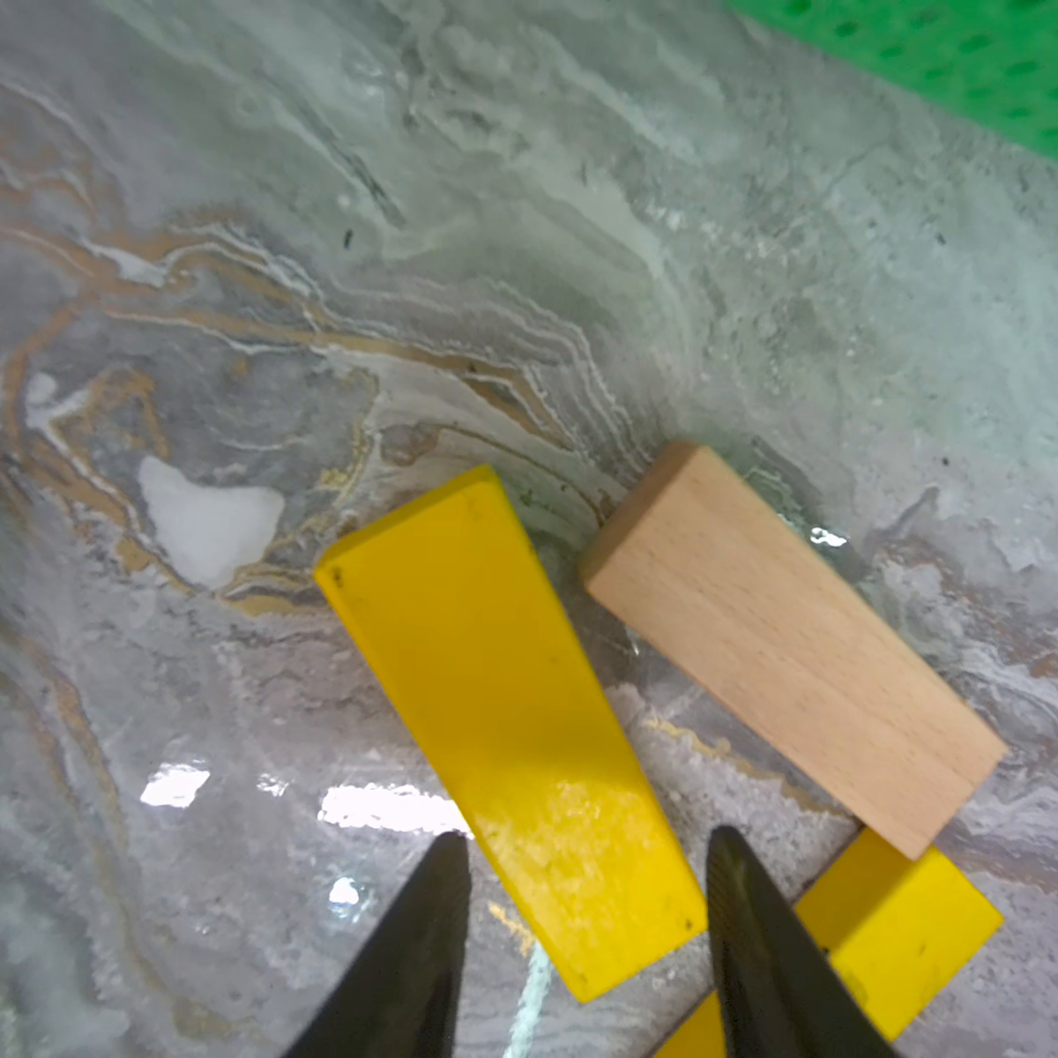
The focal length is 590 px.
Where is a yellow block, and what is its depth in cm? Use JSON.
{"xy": [440, 592], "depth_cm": 9.0}
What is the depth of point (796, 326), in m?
0.107
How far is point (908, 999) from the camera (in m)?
0.127
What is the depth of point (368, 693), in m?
0.106
